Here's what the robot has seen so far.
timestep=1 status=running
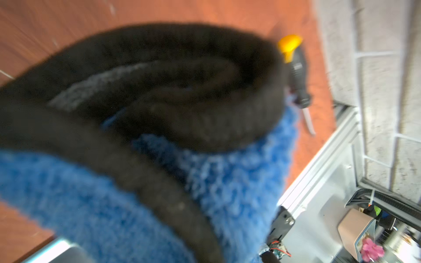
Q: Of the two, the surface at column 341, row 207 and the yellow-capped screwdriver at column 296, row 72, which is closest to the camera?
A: the yellow-capped screwdriver at column 296, row 72
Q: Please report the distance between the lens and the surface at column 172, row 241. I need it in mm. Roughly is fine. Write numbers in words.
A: fifty-six millimetres
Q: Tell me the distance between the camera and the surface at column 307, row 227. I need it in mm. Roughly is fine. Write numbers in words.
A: three hundred forty-seven millimetres
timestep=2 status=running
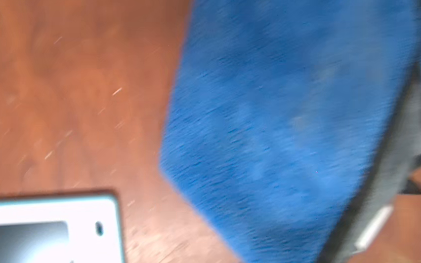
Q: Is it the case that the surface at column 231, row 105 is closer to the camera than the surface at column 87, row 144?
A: yep
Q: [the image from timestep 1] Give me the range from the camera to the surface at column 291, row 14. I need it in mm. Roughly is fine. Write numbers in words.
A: one hundred sixty-three millimetres
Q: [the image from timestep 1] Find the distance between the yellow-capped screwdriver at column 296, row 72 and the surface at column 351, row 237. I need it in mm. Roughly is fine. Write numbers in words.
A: five hundred eight millimetres
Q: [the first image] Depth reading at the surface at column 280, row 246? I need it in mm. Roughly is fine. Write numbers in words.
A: two hundred eighty millimetres
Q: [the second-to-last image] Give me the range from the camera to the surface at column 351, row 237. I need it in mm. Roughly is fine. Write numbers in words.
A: four hundred one millimetres
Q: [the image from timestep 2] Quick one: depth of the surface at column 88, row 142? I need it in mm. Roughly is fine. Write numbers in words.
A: one hundred eighty-nine millimetres
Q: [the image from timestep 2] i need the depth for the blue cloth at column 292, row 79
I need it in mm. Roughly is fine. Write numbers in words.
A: one hundred fifty-one millimetres
